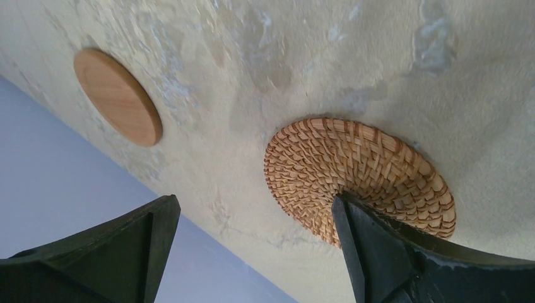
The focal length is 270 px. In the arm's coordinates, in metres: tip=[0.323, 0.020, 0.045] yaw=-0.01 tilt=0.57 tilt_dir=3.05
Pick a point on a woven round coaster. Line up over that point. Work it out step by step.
Woven round coaster: pixel (331, 156)
Where the gripper would land: (280, 171)
Gap right in the picture ~ 0.028 m
Gap up in the picture ~ 0.025 m
Picture right, in the arm's axes = (cos(yaw), sin(yaw)) = (cos(-0.01), sin(-0.01)) = (1.000, -0.010)
Picture up, in the arm's axes = (-sin(yaw), cos(yaw)) = (0.010, 1.000)
Move = gap right * picture right + gap up * picture up = 0.028 * (1.000, -0.010) + 0.025 * (0.010, 1.000) = (0.028, 0.025) m
Goal = tip + move = (0.323, 0.020) + (0.028, 0.025) = (0.351, 0.045) m
Length of the move = sqrt(0.028**2 + 0.025**2) = 0.038 m
Lined up before the move (within 0.02 m)? 0.038 >= 0.02, so no
